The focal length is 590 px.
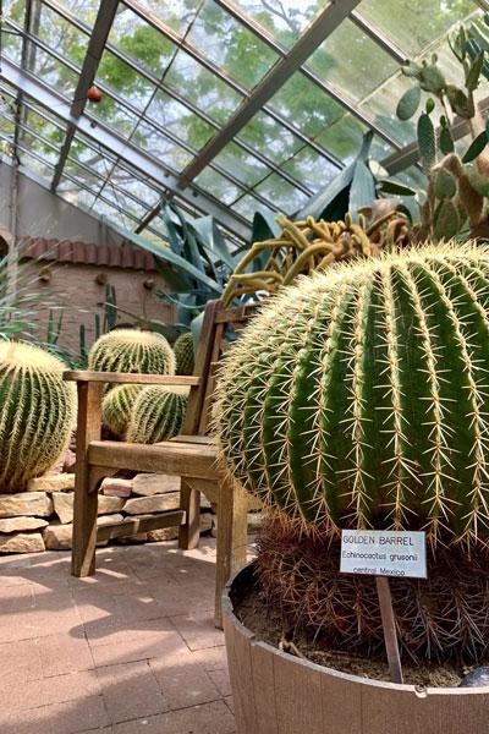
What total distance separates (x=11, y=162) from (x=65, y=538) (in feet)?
24.8

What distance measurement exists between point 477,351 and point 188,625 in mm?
1230

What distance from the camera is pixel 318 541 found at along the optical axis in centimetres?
92

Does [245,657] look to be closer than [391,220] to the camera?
Yes

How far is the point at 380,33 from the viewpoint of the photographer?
3.69 m

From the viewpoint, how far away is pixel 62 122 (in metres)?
7.12

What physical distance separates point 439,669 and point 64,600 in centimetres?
133

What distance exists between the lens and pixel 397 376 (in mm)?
770

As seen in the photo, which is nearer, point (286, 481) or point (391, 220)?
point (286, 481)

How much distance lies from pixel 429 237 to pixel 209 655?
1.13 metres

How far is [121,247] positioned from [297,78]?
4016 mm

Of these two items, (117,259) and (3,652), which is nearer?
(3,652)

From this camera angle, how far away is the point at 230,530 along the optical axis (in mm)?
1615

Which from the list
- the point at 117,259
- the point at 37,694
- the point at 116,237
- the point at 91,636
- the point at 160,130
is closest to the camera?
the point at 37,694

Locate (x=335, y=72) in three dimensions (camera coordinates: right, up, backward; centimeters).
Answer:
(64, 208, -420)

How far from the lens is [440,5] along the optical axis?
3393mm

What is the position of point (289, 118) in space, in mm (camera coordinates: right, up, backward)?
(363, 2025, -4824)

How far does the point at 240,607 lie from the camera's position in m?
1.03

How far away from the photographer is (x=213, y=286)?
15.0 ft

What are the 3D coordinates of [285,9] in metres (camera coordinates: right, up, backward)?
(0.27, 2.39, -3.96)

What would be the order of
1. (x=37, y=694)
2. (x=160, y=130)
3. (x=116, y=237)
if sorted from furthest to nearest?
1. (x=116, y=237)
2. (x=160, y=130)
3. (x=37, y=694)

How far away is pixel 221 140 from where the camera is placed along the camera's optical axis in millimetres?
5445

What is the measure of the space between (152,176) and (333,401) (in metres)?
6.43
